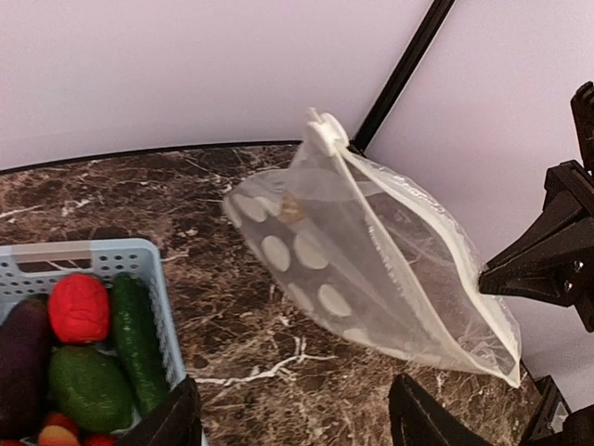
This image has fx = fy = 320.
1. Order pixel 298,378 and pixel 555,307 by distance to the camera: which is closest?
pixel 298,378
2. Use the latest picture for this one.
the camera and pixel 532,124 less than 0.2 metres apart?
no
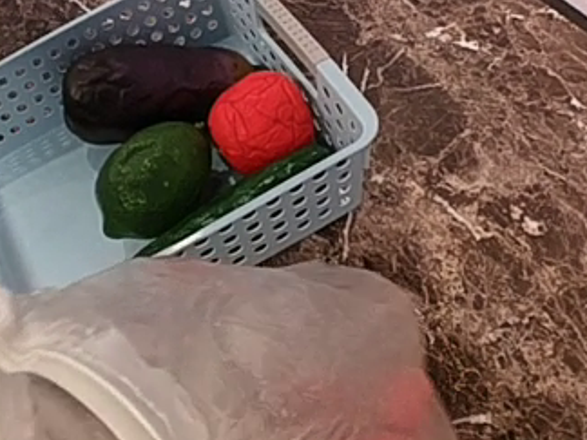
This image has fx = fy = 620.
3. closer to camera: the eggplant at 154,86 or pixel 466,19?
eggplant at 154,86
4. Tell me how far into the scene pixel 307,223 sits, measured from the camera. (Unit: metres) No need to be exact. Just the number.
0.38
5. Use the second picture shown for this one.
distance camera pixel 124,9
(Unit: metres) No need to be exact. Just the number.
0.42
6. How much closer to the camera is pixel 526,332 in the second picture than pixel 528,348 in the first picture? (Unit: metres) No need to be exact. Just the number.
0.15
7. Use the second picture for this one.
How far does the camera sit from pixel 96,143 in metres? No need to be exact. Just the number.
0.42
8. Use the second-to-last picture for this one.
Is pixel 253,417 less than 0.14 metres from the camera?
no
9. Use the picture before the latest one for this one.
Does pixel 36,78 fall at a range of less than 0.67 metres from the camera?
yes
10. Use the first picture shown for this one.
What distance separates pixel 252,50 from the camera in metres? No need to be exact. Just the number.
0.46
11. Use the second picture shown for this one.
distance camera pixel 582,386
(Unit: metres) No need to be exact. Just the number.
0.34
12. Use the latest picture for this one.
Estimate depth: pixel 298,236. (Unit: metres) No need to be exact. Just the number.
0.39
